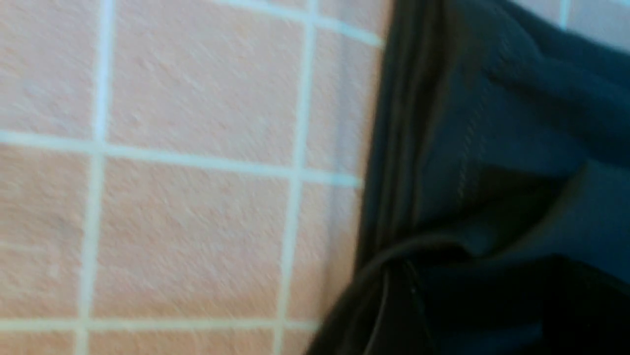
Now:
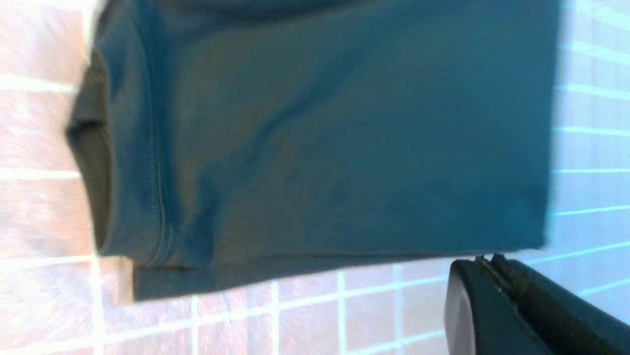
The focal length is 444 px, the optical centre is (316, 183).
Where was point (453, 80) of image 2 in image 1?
out of view
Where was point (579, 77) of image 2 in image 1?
out of view
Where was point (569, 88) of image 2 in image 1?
out of view
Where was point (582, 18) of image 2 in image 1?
out of view
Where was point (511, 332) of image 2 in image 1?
on the gripper
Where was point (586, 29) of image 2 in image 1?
out of view
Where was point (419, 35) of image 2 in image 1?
out of view
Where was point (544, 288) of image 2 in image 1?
on the gripper
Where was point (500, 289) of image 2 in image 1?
on the gripper
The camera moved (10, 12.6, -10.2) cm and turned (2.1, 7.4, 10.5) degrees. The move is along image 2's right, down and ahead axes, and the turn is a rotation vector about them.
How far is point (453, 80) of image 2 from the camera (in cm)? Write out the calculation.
Same point in image 1: out of view, so can't triangulate
Estimated depth ≈ 30.5 cm
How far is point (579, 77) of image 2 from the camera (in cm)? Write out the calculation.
Same point in image 1: out of view, so can't triangulate
Estimated depth ≈ 46.8 cm
